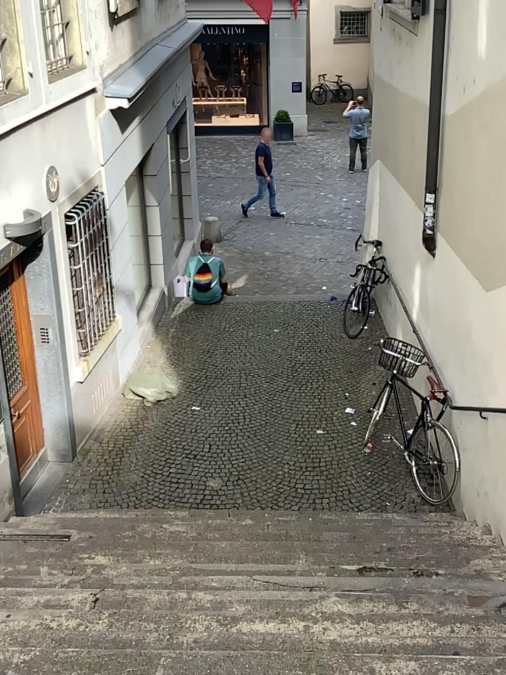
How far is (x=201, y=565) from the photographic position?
15.4 feet

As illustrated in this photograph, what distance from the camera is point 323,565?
4642 mm

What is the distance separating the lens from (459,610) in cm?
367

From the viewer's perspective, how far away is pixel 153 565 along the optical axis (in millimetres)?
4669

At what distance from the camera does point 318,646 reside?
313 centimetres

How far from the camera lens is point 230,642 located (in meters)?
3.20

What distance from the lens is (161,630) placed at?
340 centimetres
